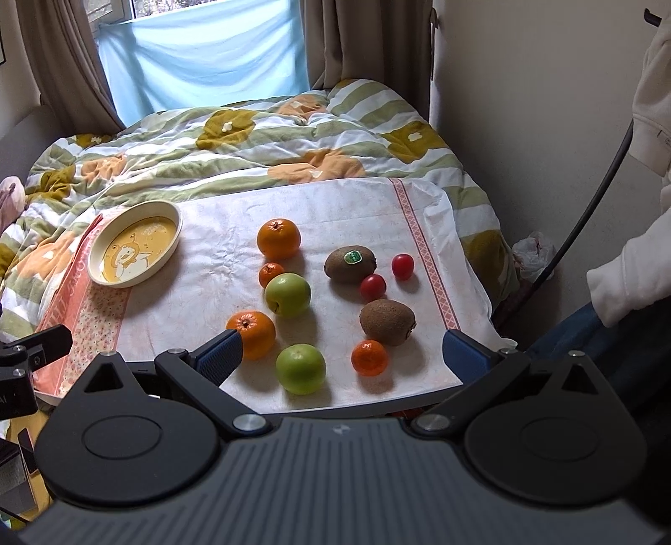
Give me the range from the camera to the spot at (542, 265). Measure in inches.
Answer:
29.3 in from the camera.
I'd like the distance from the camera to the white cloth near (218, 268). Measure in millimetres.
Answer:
That's 434 mm.
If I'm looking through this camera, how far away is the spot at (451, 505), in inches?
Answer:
That's 1.3 in.
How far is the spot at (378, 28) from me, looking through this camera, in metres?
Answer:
The camera is 1.099 m from the spot at (378, 28).
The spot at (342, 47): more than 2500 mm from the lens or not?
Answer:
no
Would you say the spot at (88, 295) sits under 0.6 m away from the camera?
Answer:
yes
